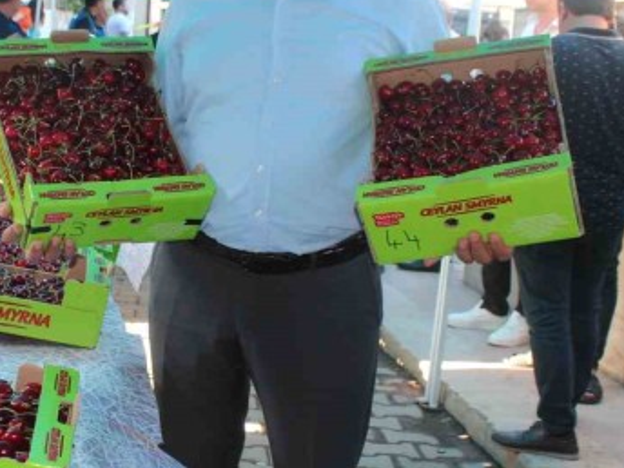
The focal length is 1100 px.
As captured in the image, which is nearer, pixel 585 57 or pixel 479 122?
pixel 479 122

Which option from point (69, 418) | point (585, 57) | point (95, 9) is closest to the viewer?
point (69, 418)

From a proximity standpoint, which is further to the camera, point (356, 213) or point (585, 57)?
point (585, 57)

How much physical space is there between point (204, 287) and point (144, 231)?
9.1 inches

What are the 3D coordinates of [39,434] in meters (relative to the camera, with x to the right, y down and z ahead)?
(-0.58, 0.43, 2.32)

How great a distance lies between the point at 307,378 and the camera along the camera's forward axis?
266 cm

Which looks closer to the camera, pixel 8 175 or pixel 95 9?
pixel 8 175

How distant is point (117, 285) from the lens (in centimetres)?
853

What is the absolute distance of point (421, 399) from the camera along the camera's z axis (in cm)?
620

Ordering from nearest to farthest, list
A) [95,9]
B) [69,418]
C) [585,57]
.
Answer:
1. [69,418]
2. [585,57]
3. [95,9]

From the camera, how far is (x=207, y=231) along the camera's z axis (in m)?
2.70

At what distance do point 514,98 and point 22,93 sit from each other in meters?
1.22

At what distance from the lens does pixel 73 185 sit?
246 centimetres

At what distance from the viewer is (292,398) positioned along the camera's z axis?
8.81ft

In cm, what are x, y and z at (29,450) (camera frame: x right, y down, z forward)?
(-60, 46, 231)

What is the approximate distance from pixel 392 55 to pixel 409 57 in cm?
9

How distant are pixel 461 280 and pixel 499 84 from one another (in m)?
6.19

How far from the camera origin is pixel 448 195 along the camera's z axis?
2571mm

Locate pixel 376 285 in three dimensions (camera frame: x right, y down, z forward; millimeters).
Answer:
(156, 127, 2772)

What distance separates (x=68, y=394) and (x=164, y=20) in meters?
1.02

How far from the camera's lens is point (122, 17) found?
19.0 meters

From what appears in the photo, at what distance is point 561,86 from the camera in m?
4.92

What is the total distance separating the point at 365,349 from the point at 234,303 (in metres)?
0.33
